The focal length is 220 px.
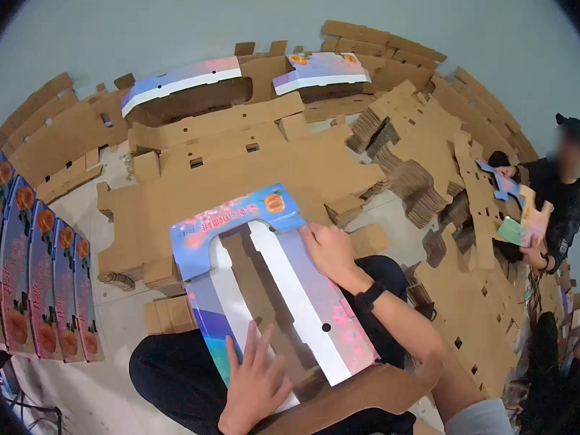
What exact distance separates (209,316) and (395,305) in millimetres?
304

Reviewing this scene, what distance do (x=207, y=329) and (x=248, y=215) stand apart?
8.56 inches

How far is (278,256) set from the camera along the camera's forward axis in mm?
378

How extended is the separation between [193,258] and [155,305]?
179 millimetres

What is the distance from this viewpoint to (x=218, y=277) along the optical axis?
0.355m

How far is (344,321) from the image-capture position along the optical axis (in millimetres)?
322

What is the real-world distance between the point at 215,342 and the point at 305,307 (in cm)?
15.7

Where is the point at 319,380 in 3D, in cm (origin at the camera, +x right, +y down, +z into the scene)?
(4.6, 25.5, 27.7)

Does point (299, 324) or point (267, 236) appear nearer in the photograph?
point (299, 324)

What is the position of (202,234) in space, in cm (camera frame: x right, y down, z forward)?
(-16.1, 3.1, 38.5)

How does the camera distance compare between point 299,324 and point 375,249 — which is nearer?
point 299,324

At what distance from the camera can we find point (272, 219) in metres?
0.406

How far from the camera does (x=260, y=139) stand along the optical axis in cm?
65.8

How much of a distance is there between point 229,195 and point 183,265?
0.931ft

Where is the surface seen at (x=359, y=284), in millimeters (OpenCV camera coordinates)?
(111, 108, 335)

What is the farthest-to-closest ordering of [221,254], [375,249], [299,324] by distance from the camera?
1. [375,249]
2. [221,254]
3. [299,324]

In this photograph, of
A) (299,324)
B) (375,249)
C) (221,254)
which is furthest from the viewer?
(375,249)

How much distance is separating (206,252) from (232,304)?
0.337ft

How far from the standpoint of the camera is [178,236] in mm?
383

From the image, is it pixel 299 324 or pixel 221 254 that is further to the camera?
pixel 221 254

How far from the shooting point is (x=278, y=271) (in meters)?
0.364

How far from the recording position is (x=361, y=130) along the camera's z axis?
80.2 centimetres

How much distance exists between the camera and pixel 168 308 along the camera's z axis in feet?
1.305
